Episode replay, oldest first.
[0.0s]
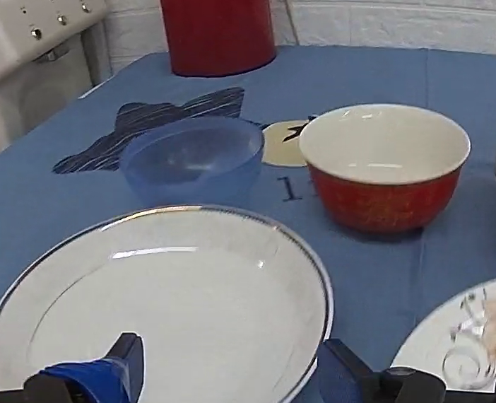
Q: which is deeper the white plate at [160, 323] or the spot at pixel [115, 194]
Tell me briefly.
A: Probably the spot at pixel [115, 194].
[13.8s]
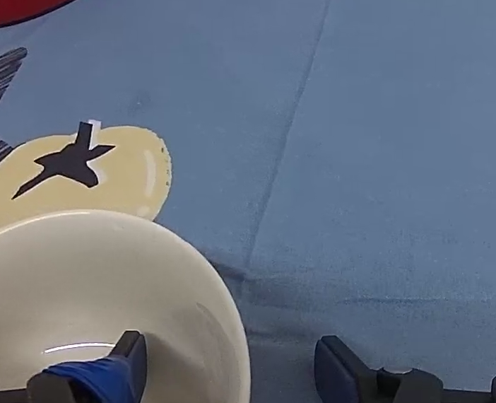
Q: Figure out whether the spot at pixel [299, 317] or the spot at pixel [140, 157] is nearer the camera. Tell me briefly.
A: Pretty sure it's the spot at pixel [299, 317].
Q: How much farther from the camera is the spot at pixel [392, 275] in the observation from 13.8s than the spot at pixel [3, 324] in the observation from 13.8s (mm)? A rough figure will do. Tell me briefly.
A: Approximately 44 millimetres.
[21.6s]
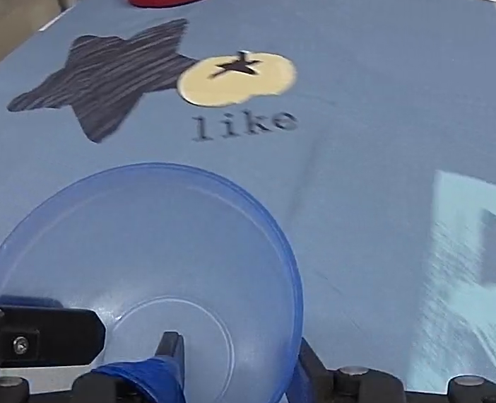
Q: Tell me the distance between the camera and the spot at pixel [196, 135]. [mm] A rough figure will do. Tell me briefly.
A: 409 millimetres from the camera.
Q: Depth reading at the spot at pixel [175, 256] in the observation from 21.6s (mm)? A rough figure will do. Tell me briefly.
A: It's about 160 millimetres away.
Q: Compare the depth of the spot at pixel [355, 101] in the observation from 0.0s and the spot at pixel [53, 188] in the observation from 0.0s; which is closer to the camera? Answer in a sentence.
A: The nearer one is the spot at pixel [53, 188] in the observation from 0.0s.
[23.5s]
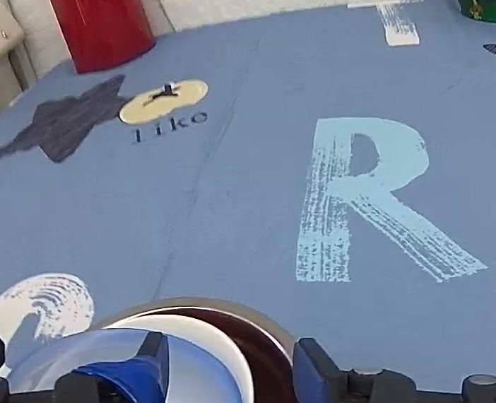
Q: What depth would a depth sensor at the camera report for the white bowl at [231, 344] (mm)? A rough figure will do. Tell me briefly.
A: Depth: 217 millimetres.
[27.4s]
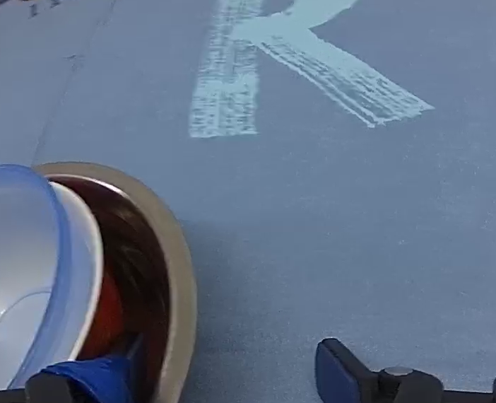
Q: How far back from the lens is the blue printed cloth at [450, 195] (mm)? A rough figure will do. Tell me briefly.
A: I'd say 191 millimetres.
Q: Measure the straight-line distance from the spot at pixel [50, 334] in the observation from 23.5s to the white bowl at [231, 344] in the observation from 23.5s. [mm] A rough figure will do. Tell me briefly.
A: Estimated: 164 millimetres.
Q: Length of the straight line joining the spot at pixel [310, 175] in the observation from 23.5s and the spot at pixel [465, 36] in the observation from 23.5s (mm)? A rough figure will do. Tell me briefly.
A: Around 315 millimetres, point to point.
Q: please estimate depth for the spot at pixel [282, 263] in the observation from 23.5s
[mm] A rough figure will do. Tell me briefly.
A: I'd say 326 millimetres.
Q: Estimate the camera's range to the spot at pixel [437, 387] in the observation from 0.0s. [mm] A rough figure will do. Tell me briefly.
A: Somewhere near 86 millimetres.
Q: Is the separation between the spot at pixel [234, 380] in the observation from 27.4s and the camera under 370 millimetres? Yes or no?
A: yes
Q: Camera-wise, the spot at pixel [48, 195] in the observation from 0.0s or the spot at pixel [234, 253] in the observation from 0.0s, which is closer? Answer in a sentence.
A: The spot at pixel [234, 253] in the observation from 0.0s is nearer.
